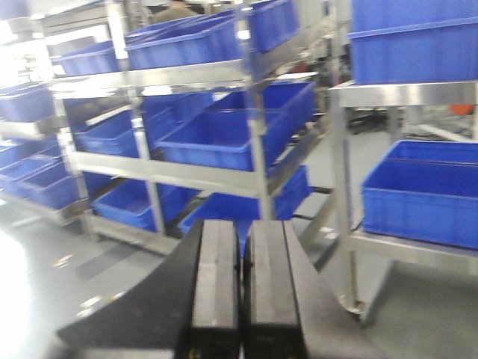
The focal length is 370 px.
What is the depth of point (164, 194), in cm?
196.0
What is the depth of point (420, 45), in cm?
100.5
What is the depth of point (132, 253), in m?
2.04
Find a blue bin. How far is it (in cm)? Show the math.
Pixel: (441, 51)
Endpoints: (413, 25), (419, 82)
Size in pixels = sqrt((419 - 413)^2 + (82 - 25)^2) = 57 px
True size ≈ 15.2 cm
Distance from the camera = focal length * true size / size in pixels = 370 * 15.2 / 57 = 98.7 cm
